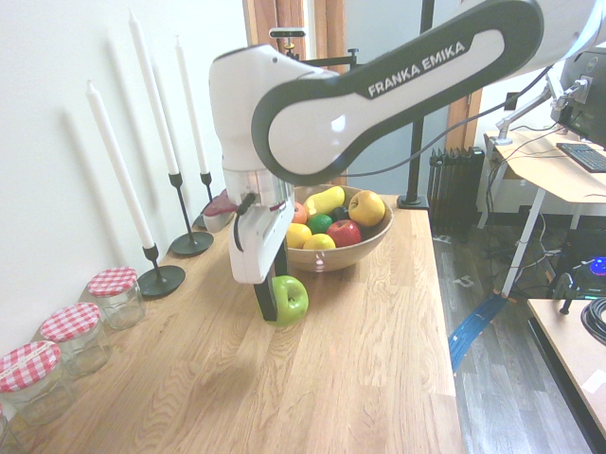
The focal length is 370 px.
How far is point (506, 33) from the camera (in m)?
0.301
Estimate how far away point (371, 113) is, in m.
0.328
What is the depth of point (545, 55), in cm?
33.3
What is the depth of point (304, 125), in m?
0.328
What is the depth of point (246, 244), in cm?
43.4
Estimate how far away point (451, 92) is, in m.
0.319
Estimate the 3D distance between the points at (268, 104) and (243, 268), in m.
0.195
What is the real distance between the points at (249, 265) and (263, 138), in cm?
16.1
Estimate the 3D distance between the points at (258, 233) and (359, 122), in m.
0.179
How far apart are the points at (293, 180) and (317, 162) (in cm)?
3.5
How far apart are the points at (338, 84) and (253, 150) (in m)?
0.151
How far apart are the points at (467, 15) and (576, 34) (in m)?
0.106
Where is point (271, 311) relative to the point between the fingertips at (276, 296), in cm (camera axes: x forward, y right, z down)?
-3.7, -0.6, 1.5
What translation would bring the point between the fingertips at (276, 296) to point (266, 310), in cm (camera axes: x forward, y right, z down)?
-3.7, -1.3, 1.4
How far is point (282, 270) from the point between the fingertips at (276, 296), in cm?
4.2
